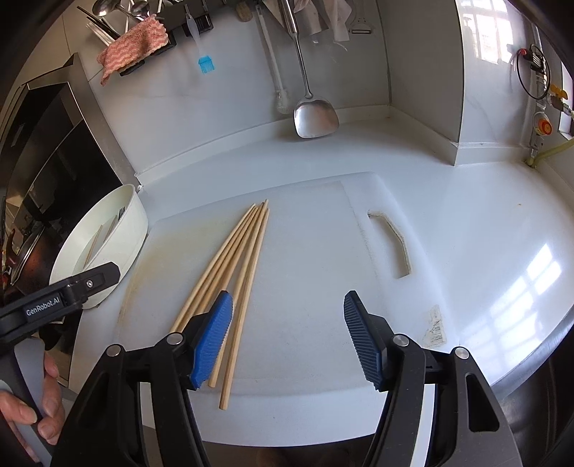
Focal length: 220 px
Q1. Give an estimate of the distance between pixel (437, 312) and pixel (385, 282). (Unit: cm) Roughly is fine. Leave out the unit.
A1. 6

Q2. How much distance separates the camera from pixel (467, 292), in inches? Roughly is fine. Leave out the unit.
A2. 6

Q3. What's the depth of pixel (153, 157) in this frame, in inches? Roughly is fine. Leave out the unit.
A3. 20

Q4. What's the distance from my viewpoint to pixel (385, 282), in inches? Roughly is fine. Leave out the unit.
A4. 7

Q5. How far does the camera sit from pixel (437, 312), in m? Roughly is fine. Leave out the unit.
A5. 0.16

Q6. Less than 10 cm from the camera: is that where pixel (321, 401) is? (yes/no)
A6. No

